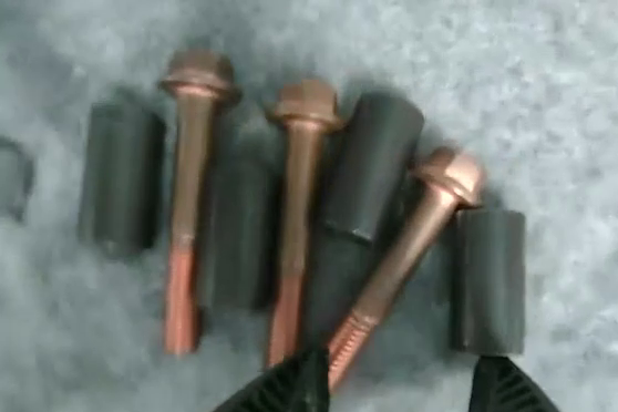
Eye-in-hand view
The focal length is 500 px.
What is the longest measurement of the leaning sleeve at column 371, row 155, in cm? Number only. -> 3.5
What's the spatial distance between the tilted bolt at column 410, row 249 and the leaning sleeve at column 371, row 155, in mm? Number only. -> 24
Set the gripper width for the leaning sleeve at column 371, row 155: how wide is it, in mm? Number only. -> 16
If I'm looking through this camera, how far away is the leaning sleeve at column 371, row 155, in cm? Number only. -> 11.6
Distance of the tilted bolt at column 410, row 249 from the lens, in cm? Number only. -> 12.0
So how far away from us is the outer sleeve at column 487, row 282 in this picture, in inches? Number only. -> 4.5
